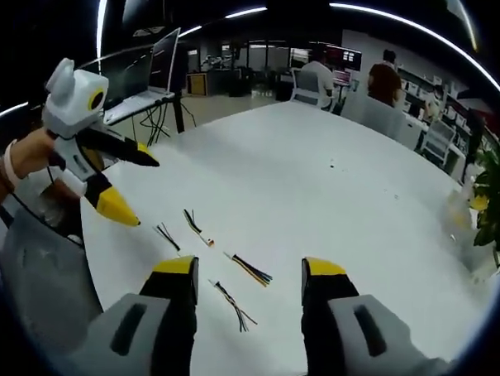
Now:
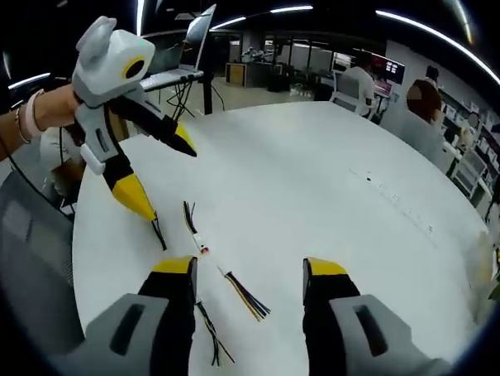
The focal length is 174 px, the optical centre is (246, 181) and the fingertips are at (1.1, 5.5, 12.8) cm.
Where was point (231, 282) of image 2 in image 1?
[238, 262]
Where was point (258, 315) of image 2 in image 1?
[264, 282]
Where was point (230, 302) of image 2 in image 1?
[241, 277]
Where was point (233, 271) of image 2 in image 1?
[237, 254]
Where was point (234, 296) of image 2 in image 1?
[241, 271]
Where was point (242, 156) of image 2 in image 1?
[224, 165]
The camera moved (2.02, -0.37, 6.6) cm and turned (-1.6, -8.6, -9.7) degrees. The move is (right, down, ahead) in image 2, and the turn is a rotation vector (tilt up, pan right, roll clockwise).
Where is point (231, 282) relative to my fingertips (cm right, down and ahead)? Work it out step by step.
Match in image 1: (238, 262)
Lens distortion: too large to triangulate
Depth by eye ≈ 17.3 cm
Right of the camera ≈ -1.6 cm
Down from the camera ≈ 11.4 cm
From the fingertips = (right, down, depth) - fingertips = (-1.6, 11.4, 17.3) - (1.1, 5.5, 12.8) = (-2.7, 5.9, 4.5) cm
Between the fingers? no
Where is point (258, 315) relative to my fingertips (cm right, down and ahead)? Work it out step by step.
Match in image 1: (264, 282)
Lens distortion: too large to triangulate
Depth by eye ≈ 14.3 cm
Right of the camera ≈ 1.3 cm
Down from the camera ≈ 14.2 cm
From the fingertips = (right, down, depth) - fingertips = (1.3, 14.2, 14.3) - (1.1, 5.5, 12.8) = (0.2, 8.7, 1.5) cm
Between the fingers? no
